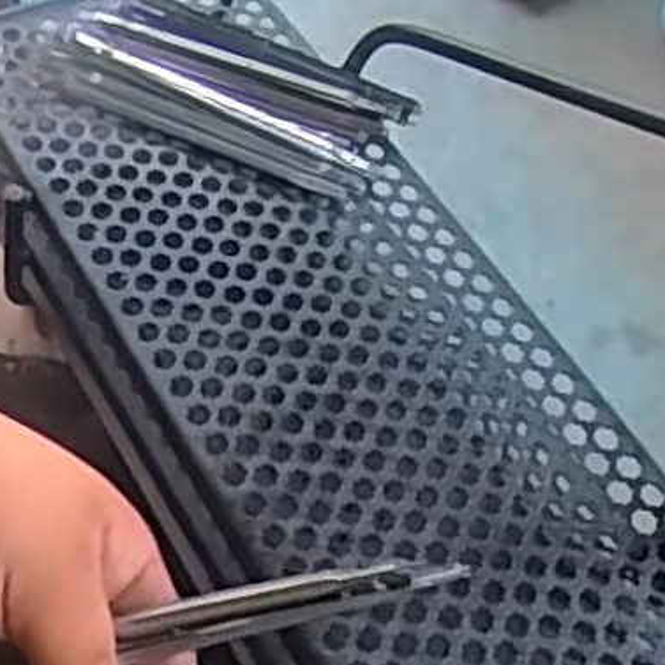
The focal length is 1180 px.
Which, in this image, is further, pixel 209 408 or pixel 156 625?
pixel 209 408

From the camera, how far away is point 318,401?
0.409 meters

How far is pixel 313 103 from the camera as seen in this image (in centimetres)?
46.7

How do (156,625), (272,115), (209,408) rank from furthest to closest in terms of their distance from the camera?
1. (272,115)
2. (209,408)
3. (156,625)

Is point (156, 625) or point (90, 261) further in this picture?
point (90, 261)

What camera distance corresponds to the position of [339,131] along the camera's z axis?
46.7 cm

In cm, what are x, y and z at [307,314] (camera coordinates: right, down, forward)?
(-0.9, -0.7, 42.8)

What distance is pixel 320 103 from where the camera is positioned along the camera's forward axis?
1.536 ft

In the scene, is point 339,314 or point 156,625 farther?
point 339,314

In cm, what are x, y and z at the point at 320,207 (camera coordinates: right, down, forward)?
(-0.5, -4.8, 45.3)

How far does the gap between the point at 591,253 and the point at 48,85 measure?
0.273 meters

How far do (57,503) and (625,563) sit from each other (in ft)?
0.622

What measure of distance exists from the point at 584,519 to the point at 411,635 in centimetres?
7.6

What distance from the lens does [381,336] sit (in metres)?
0.427

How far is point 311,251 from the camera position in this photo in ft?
1.451

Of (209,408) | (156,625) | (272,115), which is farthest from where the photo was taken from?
(272,115)

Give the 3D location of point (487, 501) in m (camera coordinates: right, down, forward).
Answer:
(0.050, 0.055, 0.403)

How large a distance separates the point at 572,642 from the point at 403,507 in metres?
0.065

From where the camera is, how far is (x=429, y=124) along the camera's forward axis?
606 mm

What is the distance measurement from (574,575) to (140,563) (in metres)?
0.144

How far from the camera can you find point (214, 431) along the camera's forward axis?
396mm

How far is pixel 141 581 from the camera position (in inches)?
13.40
